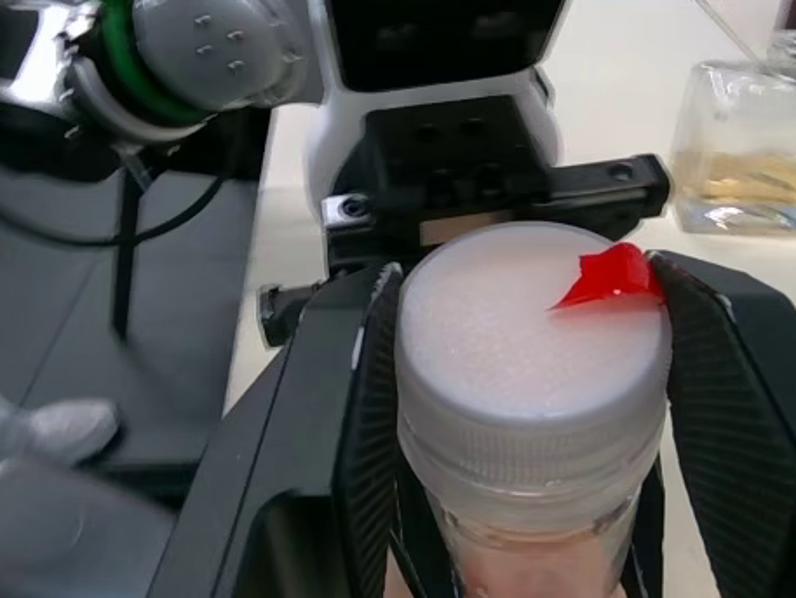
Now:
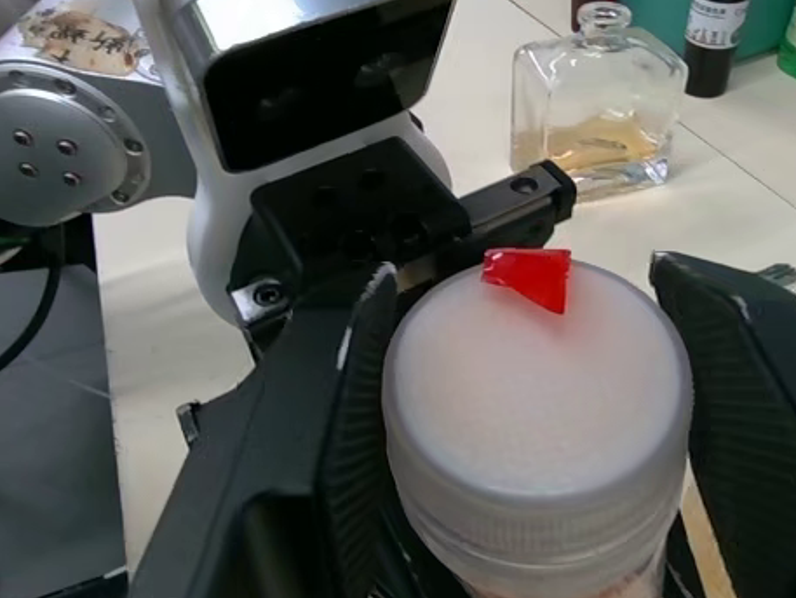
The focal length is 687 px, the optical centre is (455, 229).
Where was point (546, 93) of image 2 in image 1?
[714, 113]
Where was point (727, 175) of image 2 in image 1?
out of view
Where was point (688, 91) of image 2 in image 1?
out of view
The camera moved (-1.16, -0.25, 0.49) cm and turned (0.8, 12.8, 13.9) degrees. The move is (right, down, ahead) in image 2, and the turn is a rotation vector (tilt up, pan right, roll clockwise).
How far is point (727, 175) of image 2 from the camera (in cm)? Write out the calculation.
In image 1: out of view, so can't triangulate
Estimated depth ≈ 44.4 cm
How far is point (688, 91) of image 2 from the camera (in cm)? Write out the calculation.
In image 1: out of view, so can't triangulate
Estimated depth ≈ 51.5 cm
